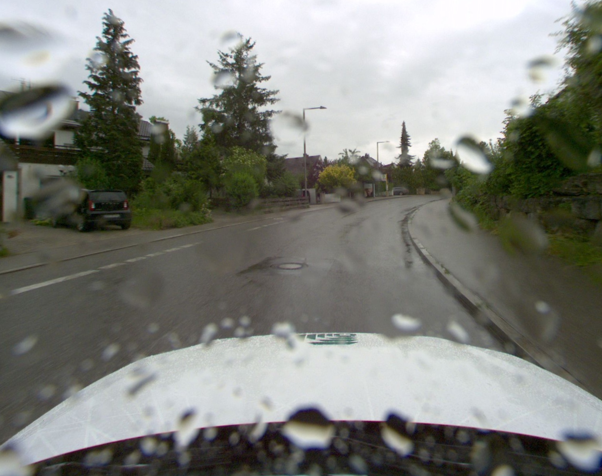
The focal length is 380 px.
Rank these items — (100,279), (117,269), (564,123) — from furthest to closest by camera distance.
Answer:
1. (564,123)
2. (117,269)
3. (100,279)

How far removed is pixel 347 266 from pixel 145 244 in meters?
6.15

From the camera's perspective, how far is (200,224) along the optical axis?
16243 mm

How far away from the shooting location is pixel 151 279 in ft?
22.0

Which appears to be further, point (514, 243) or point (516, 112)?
point (516, 112)

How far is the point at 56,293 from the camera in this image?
5850mm

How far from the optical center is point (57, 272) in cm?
716

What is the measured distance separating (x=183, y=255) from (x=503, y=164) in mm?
9617

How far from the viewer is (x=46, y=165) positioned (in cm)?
1987

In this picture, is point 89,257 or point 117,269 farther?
point 89,257

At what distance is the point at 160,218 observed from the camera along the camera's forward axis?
1444cm

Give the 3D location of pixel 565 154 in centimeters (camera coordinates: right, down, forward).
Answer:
(629, -195, 859)

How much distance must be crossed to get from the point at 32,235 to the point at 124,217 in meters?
2.65

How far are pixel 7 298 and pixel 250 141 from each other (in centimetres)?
2429

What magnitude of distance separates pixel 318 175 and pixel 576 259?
49.1 m

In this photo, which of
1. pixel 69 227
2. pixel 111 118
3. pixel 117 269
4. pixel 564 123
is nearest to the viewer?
pixel 117 269

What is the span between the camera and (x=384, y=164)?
201ft

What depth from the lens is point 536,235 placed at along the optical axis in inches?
290

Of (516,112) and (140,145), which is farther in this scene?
(140,145)

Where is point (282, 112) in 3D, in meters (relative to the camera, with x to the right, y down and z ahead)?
(-1.67, -11.08, 33.15)

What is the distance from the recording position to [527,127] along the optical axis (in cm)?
876

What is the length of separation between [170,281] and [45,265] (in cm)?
308

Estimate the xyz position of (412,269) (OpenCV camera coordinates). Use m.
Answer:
(2.13, 0.57, 7.25)
